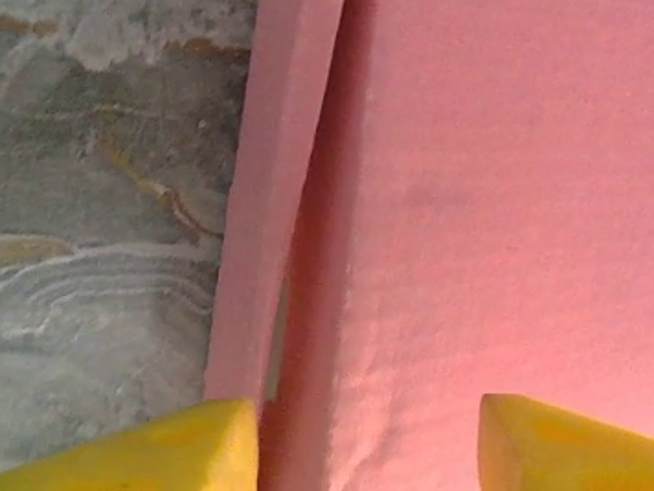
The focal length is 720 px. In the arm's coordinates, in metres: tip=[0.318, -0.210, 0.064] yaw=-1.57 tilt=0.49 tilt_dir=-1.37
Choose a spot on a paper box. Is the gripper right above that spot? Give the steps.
Paper box: at (588, 164)
Where the gripper would land: (305, 358)
Offset right in the image ≈ 0.055 m
Offset up in the image ≈ 0.021 m
Image right, in the arm's axes = (cos(yaw), sin(yaw)) = (cos(-1.57), sin(-1.57)) = (0.001, -1.000)
Image up, in the arm's axes = (-sin(yaw), cos(yaw)) = (1.000, 0.001)
Move = offset right × image right + offset up × image up = 0.055 × (0.001, -1.000) + 0.021 × (1.000, 0.001) = (0.021, -0.055) m
Target = tip + move = (0.318, -0.210) + (0.021, -0.055) = (0.339, -0.265) m
Length of the move = √(0.021² + (-0.055)²) = 0.059 m
Lined up (within 0.02 m)? 0.059 ≥ 0.02, so no
